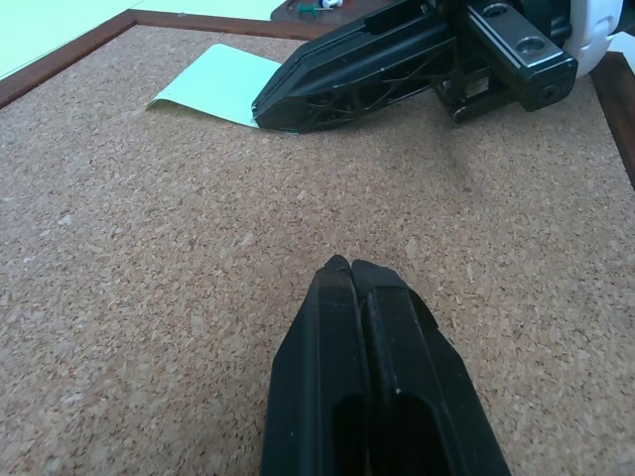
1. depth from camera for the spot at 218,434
The depth is 8.2 centimeters.
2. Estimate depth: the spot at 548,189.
I'd estimate 13.2 centimeters.
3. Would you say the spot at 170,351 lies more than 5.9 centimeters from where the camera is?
yes
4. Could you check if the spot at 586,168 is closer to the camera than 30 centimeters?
yes
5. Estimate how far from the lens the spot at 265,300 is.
The depth is 10.4 centimeters.
